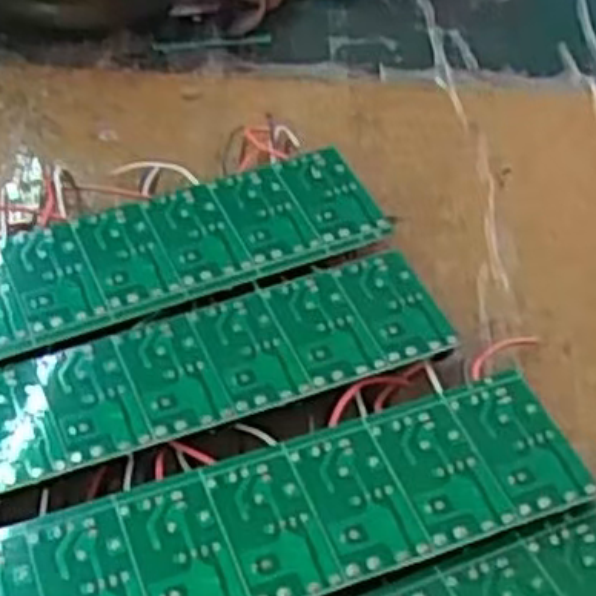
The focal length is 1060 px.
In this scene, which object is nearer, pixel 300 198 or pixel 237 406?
pixel 237 406

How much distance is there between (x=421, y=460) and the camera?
0.814 feet

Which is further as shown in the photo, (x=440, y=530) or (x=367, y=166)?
(x=367, y=166)

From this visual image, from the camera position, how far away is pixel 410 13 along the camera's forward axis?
1.276 feet

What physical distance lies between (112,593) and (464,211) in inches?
6.26

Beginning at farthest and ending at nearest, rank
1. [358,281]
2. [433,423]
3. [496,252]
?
[496,252], [358,281], [433,423]

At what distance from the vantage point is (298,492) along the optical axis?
0.792 ft

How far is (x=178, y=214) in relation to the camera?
11.57 inches

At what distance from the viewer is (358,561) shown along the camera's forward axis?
9.07 inches

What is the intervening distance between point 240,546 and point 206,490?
0.016m

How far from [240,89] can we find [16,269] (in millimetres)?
112

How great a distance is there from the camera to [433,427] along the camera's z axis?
0.833 ft

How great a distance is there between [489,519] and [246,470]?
0.179 feet

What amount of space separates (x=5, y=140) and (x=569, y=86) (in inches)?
7.45

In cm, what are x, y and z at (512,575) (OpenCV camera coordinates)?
(4.6, 5.9, 23.4)

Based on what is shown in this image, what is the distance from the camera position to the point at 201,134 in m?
0.339

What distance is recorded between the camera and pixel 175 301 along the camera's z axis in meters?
0.276

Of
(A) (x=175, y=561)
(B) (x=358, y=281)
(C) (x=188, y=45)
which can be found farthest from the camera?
(C) (x=188, y=45)

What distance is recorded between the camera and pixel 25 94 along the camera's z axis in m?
0.347

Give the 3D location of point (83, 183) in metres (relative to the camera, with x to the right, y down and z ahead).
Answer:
(-0.065, -0.035, 0.319)

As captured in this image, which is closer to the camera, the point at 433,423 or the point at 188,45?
the point at 433,423

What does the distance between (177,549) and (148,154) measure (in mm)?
144

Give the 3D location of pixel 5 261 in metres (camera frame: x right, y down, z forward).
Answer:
(-0.078, -0.010, 0.279)
